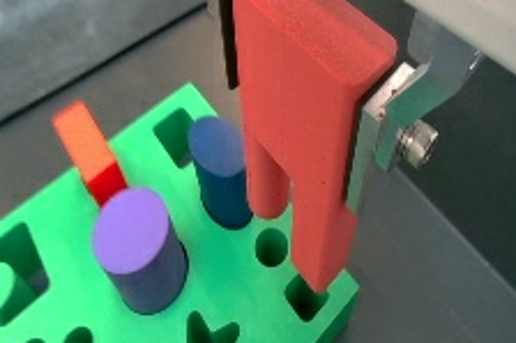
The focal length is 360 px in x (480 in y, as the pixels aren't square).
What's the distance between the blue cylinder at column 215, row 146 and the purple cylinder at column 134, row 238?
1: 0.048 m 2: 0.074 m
2
